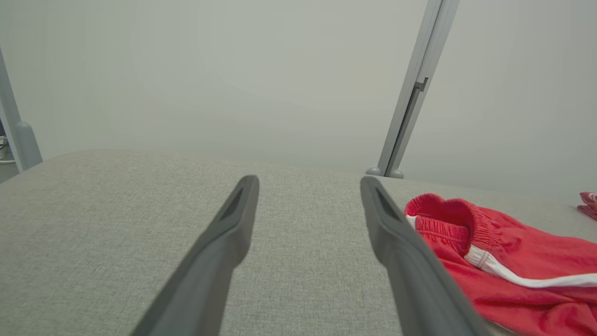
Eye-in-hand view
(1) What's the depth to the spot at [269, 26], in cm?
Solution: 60.7 centimetres
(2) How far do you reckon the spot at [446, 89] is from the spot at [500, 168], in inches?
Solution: 12.4 inches
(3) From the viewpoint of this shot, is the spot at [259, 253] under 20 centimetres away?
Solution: No
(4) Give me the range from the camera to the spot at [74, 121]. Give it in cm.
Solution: 75.3 centimetres
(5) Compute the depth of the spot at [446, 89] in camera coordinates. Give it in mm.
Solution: 651 millimetres
